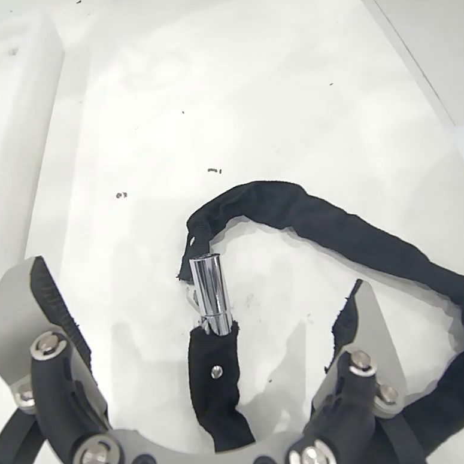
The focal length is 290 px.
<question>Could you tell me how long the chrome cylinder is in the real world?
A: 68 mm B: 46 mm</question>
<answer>B</answer>
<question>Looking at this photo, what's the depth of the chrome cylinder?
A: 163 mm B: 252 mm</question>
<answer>A</answer>
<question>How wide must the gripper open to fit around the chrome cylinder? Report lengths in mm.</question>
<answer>18 mm.</answer>
